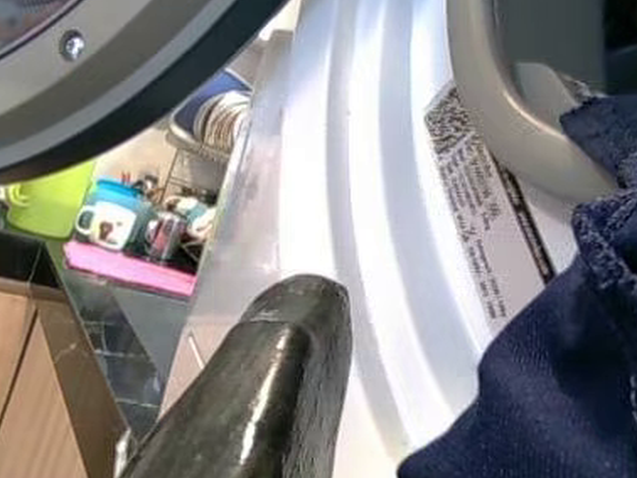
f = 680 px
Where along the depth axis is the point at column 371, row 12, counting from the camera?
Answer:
234 millimeters.
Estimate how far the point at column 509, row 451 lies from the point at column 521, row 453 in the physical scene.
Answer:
2 millimeters.
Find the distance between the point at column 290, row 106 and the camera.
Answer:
240 millimeters.
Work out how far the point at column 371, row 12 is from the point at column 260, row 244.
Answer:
88 millimeters.
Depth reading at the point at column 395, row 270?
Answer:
187 millimeters.
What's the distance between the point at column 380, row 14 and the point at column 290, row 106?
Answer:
44 millimeters.
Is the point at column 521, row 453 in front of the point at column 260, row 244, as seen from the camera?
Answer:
Yes.
